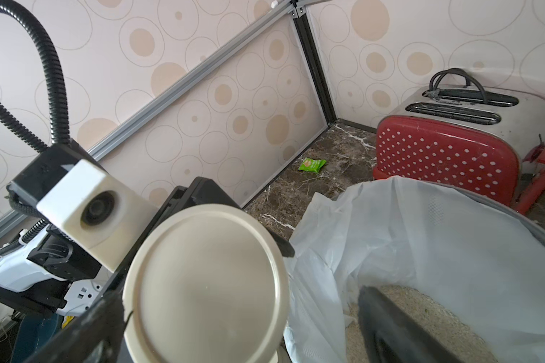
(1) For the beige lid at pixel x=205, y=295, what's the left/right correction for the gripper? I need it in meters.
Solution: 0.019 to the left
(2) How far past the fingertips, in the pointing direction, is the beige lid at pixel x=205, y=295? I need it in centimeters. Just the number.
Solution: 1.9
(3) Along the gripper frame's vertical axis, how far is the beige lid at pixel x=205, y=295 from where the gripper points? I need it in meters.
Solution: 0.022 down
